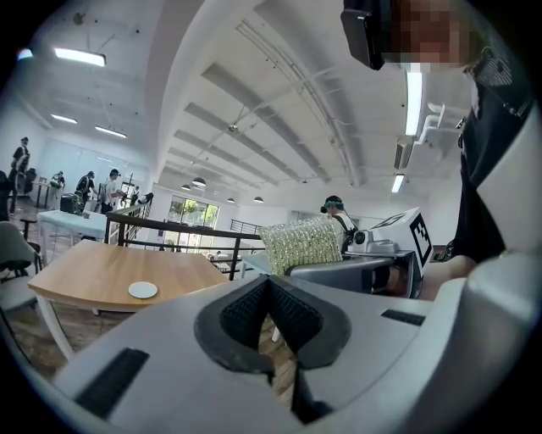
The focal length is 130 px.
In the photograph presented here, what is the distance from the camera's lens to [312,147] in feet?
10.979

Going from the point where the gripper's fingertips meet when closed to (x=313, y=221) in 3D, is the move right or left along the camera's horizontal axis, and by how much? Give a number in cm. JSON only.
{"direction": "right", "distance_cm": 4.5}

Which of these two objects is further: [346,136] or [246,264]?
[346,136]

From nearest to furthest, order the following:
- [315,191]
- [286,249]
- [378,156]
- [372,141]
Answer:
[286,249]
[372,141]
[378,156]
[315,191]

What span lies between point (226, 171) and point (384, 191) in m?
6.932

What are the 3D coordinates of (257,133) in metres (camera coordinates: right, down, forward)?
(-0.272, -2.327, 3.370)

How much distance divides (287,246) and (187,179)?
27.043 ft

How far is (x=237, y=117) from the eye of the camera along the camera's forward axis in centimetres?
280.0

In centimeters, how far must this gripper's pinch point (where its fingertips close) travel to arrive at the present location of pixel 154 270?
100.8

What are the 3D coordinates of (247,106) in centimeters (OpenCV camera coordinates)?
(-39.2, -215.2, 211.3)

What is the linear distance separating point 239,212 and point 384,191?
288.14 inches

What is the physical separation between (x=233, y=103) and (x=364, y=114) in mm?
2741

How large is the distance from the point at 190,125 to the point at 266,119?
249.0 centimetres

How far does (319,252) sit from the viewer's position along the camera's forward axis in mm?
127

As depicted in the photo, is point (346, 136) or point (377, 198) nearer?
point (346, 136)

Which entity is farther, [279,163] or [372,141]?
[279,163]

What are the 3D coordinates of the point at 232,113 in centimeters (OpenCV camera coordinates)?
(-87.0, -250.7, 265.8)

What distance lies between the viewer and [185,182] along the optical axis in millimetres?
6566

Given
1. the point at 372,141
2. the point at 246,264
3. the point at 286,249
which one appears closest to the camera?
the point at 286,249

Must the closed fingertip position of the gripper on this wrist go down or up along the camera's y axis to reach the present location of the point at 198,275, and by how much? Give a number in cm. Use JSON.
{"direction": "down", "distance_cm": 40.6}

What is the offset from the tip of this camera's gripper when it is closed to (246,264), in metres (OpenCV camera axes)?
(-0.260, 0.565, 1.332)

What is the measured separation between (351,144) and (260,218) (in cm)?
545.7

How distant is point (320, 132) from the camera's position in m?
2.653

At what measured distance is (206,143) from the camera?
4097 millimetres

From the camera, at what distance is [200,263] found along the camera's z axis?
1043mm

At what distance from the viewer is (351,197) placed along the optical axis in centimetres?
455.7

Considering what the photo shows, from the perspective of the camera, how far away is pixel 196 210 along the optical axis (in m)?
6.731
